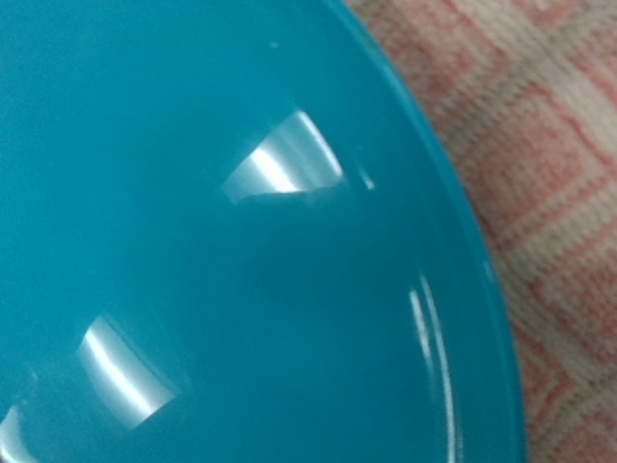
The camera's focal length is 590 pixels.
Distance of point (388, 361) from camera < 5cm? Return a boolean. False
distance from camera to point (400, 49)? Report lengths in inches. Around 3.1in
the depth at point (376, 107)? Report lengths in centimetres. Around 7.3cm
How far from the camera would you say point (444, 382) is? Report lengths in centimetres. Around 8.0cm
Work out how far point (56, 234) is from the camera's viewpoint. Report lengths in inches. Around 3.9in
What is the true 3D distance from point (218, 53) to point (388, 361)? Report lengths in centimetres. Around 5.0cm
